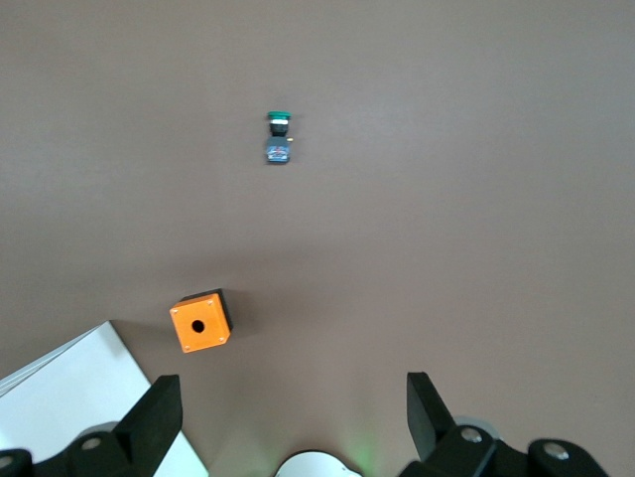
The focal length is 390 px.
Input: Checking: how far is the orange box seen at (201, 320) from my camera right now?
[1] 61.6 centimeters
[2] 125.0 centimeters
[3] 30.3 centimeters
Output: 1
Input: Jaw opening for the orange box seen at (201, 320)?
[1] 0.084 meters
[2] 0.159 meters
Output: 1
